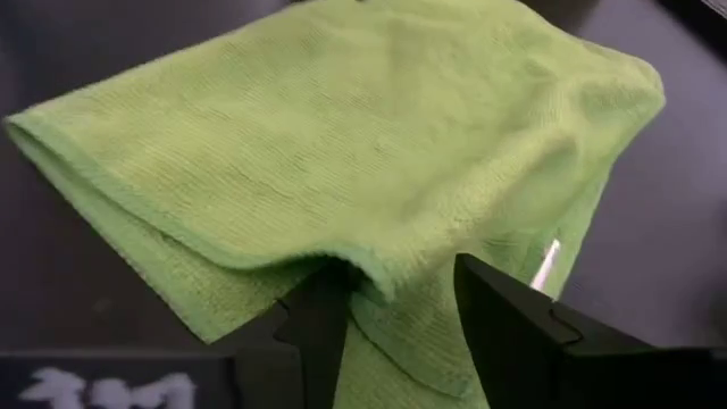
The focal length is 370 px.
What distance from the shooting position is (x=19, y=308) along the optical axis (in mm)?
93

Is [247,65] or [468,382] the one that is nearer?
[468,382]

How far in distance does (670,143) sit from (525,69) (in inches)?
4.87

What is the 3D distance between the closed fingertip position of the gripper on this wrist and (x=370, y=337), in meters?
0.023

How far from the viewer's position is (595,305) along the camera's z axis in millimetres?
152

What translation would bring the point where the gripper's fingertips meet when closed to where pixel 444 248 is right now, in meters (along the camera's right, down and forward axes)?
(0.016, -0.004, 0.016)

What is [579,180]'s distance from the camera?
6.87 inches

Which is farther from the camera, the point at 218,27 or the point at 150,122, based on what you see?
the point at 218,27

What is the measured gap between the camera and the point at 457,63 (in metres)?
0.205

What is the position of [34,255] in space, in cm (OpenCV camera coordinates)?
(-9.1, 1.3, 10.1)

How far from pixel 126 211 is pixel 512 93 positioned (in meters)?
0.186

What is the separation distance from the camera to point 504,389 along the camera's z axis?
7.6 centimetres

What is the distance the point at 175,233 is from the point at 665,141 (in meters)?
0.295

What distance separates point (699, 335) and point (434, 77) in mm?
166

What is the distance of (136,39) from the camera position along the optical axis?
158mm

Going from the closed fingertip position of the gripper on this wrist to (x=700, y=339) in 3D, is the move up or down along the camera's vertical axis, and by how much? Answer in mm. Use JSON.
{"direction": "down", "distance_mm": 38}

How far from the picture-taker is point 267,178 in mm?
135

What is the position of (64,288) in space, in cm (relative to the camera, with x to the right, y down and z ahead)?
(-8.1, 2.2, 9.9)

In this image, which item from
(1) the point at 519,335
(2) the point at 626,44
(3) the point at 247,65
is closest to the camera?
(1) the point at 519,335

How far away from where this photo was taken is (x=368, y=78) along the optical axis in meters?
0.181

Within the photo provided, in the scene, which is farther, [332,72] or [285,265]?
[332,72]

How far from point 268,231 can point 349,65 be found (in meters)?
0.100

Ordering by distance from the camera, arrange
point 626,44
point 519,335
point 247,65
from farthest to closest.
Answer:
1. point 626,44
2. point 247,65
3. point 519,335

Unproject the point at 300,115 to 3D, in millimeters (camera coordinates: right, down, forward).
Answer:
(-28, -39, 158)

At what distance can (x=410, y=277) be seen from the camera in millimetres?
114

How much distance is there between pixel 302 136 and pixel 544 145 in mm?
108

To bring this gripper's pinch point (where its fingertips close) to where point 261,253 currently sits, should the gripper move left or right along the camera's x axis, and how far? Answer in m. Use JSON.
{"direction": "left", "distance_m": 0.044}
